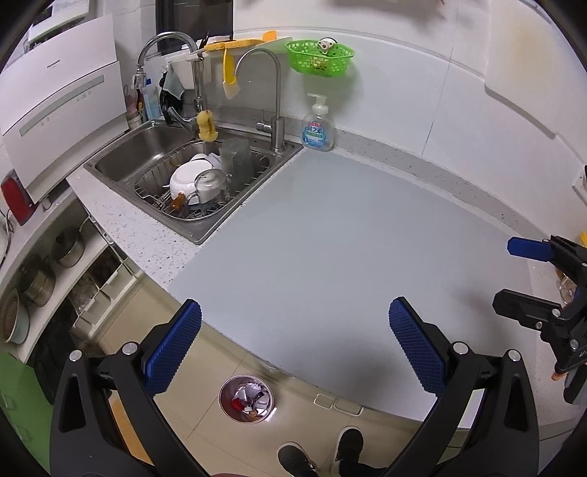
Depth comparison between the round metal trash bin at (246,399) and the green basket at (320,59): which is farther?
round metal trash bin

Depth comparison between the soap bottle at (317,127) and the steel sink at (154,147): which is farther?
steel sink

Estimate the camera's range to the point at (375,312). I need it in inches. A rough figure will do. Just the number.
11

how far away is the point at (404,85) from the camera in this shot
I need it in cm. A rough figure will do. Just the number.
39

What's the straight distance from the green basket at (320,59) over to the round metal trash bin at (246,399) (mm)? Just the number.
1186

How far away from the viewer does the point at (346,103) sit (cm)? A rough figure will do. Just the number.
49

